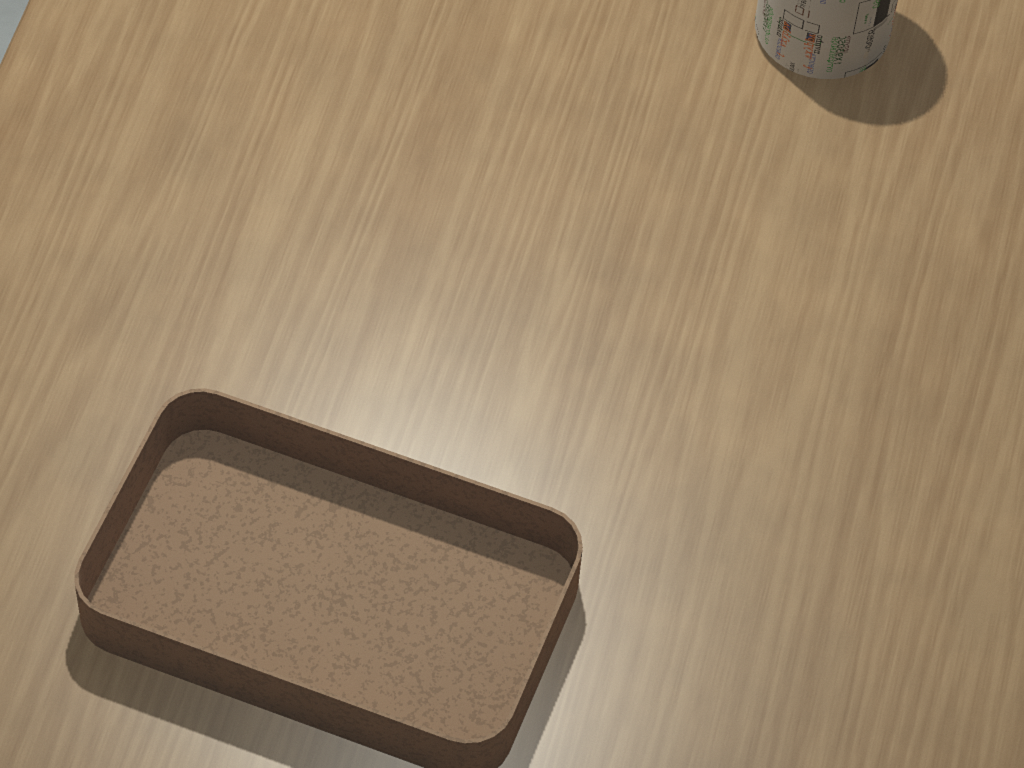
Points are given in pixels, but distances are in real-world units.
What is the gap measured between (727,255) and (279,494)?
0.968ft

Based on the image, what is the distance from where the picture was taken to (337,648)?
1639 mm

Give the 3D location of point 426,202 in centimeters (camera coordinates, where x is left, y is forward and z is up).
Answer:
(4.8, 180.1, 10.3)

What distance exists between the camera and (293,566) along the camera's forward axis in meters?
1.665

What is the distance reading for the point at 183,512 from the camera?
66.14 inches

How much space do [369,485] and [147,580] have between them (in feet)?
0.424

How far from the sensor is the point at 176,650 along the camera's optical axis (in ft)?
5.263

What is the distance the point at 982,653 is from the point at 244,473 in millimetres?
401

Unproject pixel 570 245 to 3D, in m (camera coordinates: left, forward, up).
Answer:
(-0.033, 1.788, 0.078)

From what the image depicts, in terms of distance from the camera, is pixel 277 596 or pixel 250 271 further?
pixel 250 271

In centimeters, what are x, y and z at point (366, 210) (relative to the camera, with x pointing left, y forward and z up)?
(8.2, 179.6, 9.8)

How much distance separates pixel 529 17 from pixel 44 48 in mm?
285

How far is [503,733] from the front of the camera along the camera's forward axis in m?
1.580

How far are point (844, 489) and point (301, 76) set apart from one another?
407mm

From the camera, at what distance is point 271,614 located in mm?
1648

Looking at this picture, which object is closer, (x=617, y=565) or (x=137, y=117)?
(x=617, y=565)

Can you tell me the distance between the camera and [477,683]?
163.1 cm

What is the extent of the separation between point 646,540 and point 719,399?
9.9cm

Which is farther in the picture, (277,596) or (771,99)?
(771,99)

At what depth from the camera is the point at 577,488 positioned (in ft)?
5.580

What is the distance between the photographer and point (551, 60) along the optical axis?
1.860 metres
